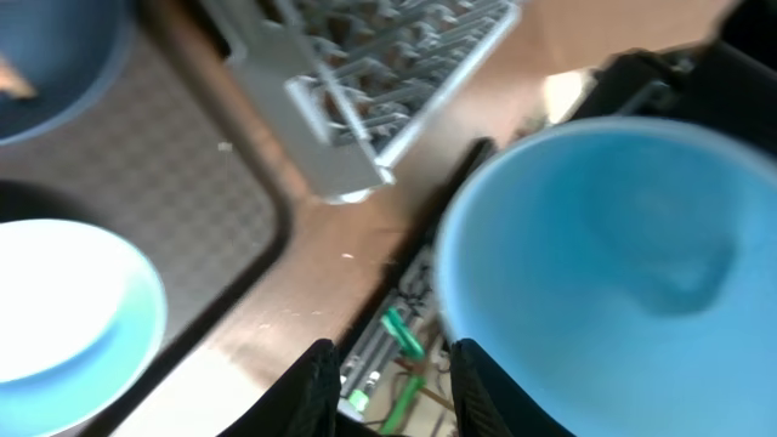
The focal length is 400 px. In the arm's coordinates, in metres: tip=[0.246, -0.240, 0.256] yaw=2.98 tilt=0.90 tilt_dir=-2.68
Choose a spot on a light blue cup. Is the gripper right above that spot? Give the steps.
Light blue cup: at (565, 291)
Spot straight below the gripper: (141, 273)
Offset right in the image ≈ 0.066 m
Offset up in the image ≈ 0.012 m (measured parallel to the ground, though from here the point appears below the landing spot)
Image right, in the arm's axes = (cos(yaw), sin(yaw)) = (cos(2.98), sin(2.98)) = (-0.987, 0.161)
Image up, in the arm's axes = (-sin(yaw), cos(yaw)) = (-0.161, -0.987)
Move = offset right × image right + offset up × image up = 0.066 × (-0.987, 0.161) + 0.012 × (-0.161, -0.987) = (-0.067, -0.001) m
New position = tip + move = (0.246, -0.240) + (-0.067, -0.001) = (0.179, -0.241) m
Length of the move = √((-0.067)² + (-0.001)²) = 0.067 m
Lined up (within 0.02 m)? 0.067 ≥ 0.02, so no
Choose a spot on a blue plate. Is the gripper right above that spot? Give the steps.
Blue plate: at (52, 399)
Spot straight below the gripper: (141, 273)
Offset right in the image ≈ -0.039 m
Offset up in the image ≈ -0.075 m
Image right, in the arm's axes = (cos(yaw), sin(yaw)) = (cos(2.98), sin(2.98)) = (-0.987, 0.161)
Image up, in the arm's axes = (-sin(yaw), cos(yaw)) = (-0.161, -0.987)
Move = offset right × image right + offset up × image up = -0.039 × (-0.987, 0.161) + (-0.075) × (-0.161, -0.987) = (0.051, 0.068) m
New position = tip + move = (0.246, -0.240) + (0.051, 0.068) = (0.297, -0.172) m
Length of the move = √(0.051² + 0.068²) = 0.085 m
Lined up (within 0.02 m)? 0.085 ≥ 0.02, so no
